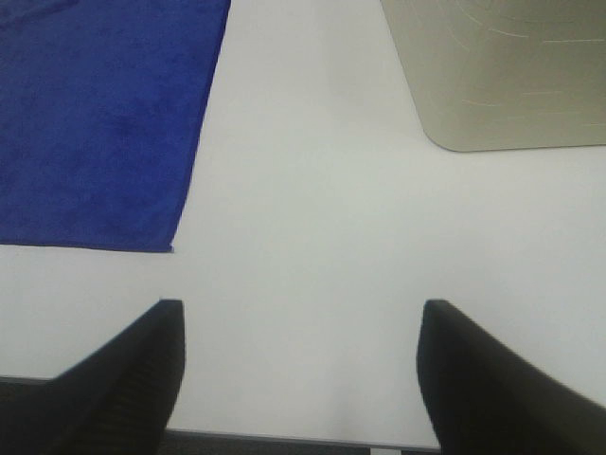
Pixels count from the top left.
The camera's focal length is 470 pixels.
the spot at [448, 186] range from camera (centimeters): 38.5
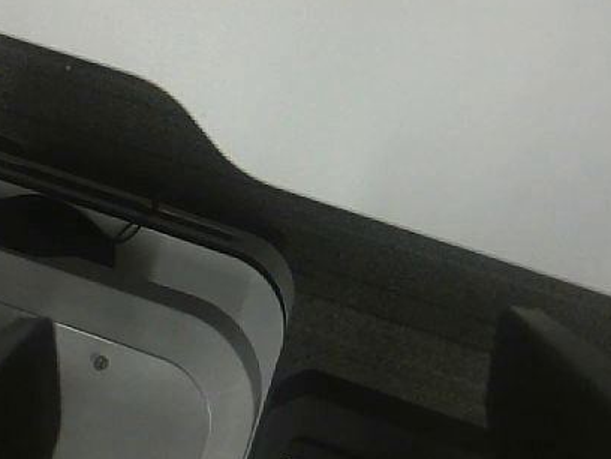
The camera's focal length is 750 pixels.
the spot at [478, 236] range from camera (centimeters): 27.5
